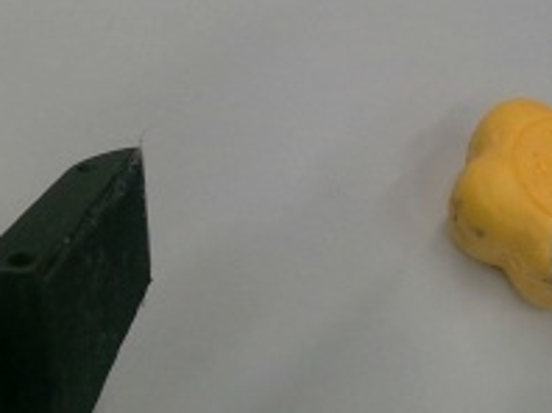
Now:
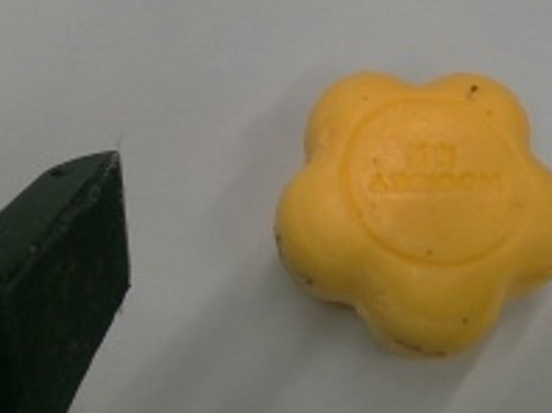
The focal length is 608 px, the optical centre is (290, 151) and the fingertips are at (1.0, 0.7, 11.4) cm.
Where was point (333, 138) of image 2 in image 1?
[503, 136]
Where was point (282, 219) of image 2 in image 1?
[464, 188]
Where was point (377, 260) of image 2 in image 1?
[538, 219]
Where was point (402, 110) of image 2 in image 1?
out of view
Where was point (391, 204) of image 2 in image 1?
[547, 182]
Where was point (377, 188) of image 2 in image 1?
[537, 171]
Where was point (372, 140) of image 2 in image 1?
[532, 141]
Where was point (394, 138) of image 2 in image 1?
[548, 141]
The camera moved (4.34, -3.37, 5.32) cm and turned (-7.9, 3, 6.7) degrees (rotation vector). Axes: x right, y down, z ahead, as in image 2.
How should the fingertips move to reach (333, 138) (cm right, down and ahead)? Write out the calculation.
Same point in image 1: (503, 136)
Lens distortion: small
With the camera's turn undone = (503, 136) rotated by (7.9, -3, -6.7) degrees = (463, 29)
Disparity in x = 463 − 333 = 130 px
Pixels from centre = 463 − 290 = 173 px
Depth = (focal length × move right − pixels from centre × move ahead) / disparity = (608 × 4.34 − 173 × 5.32) / 130 = (2638.72 − 920.36) / 130 = 1718.36 / 130 = 13.2 cm
Right of the camera = (x − centre x) × depth / focal length = (333 − 290) × 13.2 / 608 = 0.9 cm
Down from the camera = (y − centre y) × depth / focal length = (138 − 151) × 13.2 / 608 = -0.3 cm
Offset = (right, down, depth) − fingertips = (0.9, -0.3, 13.2) − (1.0, 0.7, 11.4) = (-0.1, -1.0, 1.8) cm
Would closing now pinch that exact spot? no
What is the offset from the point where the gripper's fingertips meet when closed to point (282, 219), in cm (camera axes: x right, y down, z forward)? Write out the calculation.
Same point in image 1: (464, 188)
Lens distortion: small
With the camera's turn undone = (464, 188) rotated by (7.9, -3, -6.7) degrees = (429, 86)
Disparity in x = 429 − 282 = 147 px
Pixels from centre = 429 − 290 = 139 px
Depth = (focal length × move right − pixels from centre × move ahead) / disparity = (608 × 4.34 − 139 × 5.32) / 147 = (2638.72 − 739.48) / 147 = 1899.24 / 147 = 12.9 cm
Right of the camera = (x − centre x) × depth / focal length = (282 − 290) × 12.9 / 608 = -0.2 cm
Down from the camera = (y − centre y) × depth / focal length = (219 − 151) × 12.9 / 608 = 1.4 cm
Offset = (right, down, depth) − fingertips = (-0.2, 1.4, 12.9) − (1.0, 0.7, 11.4) = (-1.2, 0.7, 1.5) cm
Would closing now pinch that exact spot? maybe
